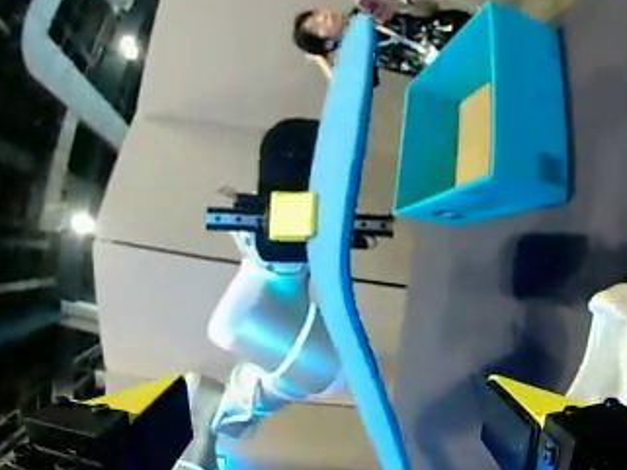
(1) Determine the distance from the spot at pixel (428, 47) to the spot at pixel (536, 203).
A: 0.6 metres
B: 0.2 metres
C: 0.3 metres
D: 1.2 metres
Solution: D
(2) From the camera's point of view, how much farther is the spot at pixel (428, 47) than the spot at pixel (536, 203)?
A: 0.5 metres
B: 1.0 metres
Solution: B
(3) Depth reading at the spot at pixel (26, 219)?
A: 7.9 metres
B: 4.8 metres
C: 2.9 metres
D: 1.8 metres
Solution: B
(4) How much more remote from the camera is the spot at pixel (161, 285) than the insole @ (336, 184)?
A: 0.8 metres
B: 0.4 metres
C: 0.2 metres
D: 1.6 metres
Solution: D
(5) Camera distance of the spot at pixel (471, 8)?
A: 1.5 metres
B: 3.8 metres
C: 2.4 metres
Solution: A
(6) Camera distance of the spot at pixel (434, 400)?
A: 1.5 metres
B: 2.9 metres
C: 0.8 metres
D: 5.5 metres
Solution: C
